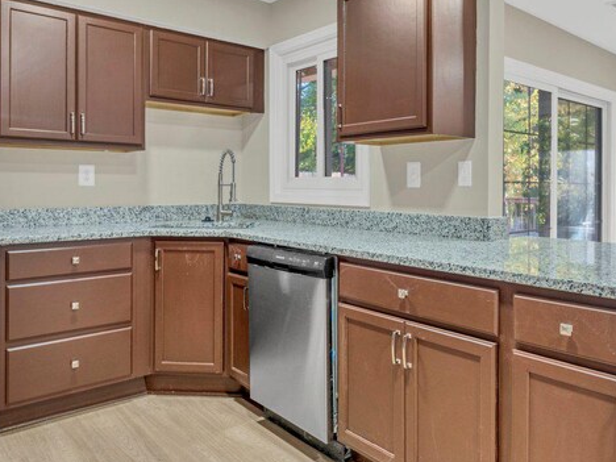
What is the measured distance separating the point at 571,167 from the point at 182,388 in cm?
369

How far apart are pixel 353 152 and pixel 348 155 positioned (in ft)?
0.19

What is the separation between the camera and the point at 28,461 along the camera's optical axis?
2313 millimetres

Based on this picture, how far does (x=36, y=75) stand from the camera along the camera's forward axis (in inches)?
112

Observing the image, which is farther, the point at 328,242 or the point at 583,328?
the point at 328,242

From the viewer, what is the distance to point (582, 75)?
440 centimetres

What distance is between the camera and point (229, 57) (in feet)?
11.8

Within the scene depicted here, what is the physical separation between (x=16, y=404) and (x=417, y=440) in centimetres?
189

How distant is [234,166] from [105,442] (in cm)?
206

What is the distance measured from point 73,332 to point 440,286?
191cm

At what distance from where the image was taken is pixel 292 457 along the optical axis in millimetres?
2289

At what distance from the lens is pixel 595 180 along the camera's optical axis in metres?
4.88

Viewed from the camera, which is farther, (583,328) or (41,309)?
(41,309)

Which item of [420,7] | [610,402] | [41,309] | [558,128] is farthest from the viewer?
[558,128]

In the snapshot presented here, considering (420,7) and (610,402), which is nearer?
(610,402)

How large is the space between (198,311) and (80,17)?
1.73m

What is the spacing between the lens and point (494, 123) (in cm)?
237

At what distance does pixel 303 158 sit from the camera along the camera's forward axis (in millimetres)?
3634

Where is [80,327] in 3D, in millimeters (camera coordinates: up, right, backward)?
(-480, -1130, -2736)

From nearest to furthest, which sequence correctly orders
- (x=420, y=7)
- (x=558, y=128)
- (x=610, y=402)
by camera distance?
(x=610, y=402) < (x=420, y=7) < (x=558, y=128)

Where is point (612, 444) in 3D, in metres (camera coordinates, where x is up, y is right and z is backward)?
(-0.54, 0.77, -1.29)

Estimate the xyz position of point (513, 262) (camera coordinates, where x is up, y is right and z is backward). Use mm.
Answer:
(-104, 676, -1686)

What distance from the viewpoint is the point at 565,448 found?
1405 millimetres
